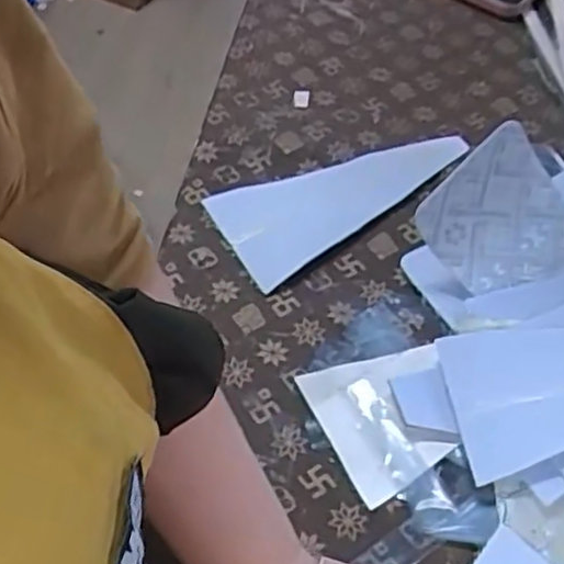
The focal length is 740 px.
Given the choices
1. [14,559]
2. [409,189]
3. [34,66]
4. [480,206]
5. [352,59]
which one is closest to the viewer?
[14,559]

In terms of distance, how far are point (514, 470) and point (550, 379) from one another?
0.065m

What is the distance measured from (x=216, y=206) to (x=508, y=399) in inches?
11.19

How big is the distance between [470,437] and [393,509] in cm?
7.1

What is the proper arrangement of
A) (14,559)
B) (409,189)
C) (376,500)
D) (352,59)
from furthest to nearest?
(352,59) > (409,189) > (376,500) > (14,559)

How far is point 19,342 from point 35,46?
0.122 meters

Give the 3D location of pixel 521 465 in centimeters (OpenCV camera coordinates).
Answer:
(15.4, 11.9, 46.8)

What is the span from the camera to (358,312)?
0.568 meters

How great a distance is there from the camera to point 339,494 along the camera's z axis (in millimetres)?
484

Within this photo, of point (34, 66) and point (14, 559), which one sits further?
point (34, 66)

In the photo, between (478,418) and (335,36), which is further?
(335,36)

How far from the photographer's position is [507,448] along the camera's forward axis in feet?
1.551

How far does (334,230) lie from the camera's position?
1.976 ft

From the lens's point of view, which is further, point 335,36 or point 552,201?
point 335,36

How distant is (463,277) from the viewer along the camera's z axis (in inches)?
22.43

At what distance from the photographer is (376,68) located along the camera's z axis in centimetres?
73.0

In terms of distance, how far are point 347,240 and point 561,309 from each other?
0.570ft

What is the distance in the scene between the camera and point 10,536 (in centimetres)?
16.7

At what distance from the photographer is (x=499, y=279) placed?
0.569m

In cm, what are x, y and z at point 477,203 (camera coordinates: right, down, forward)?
(14.7, -5.8, 56.7)

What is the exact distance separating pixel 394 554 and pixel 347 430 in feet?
0.291

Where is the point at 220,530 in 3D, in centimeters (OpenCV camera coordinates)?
(-3.1, 12.4, 35.7)

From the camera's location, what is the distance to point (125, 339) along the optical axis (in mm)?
239
